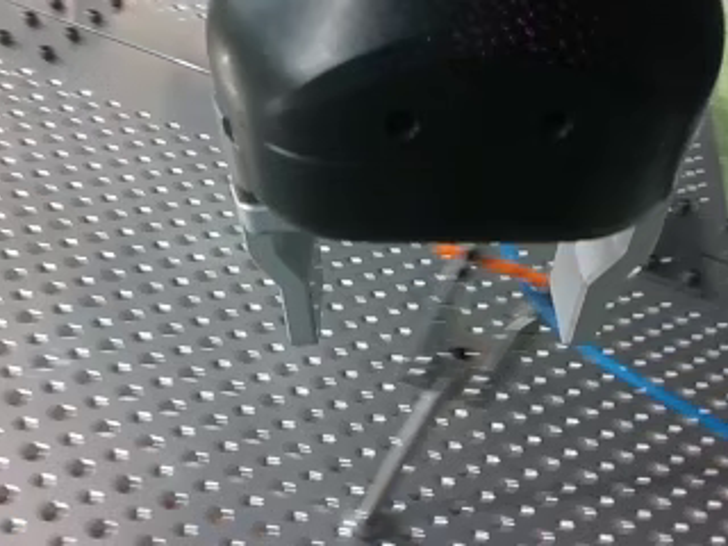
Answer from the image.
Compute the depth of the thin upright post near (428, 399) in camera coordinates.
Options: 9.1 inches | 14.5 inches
9.1 inches
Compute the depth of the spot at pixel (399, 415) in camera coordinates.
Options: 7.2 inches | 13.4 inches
13.4 inches
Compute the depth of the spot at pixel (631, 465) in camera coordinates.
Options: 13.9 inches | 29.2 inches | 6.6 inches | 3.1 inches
13.9 inches
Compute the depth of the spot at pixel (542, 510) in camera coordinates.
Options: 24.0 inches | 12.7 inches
12.7 inches
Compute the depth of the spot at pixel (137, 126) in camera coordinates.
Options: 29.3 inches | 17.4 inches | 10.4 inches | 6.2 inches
17.4 inches
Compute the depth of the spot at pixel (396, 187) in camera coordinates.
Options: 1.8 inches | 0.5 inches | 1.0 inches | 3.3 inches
3.3 inches
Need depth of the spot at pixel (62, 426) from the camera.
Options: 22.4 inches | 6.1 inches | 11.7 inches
11.7 inches
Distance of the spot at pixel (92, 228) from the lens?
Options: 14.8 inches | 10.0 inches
14.8 inches
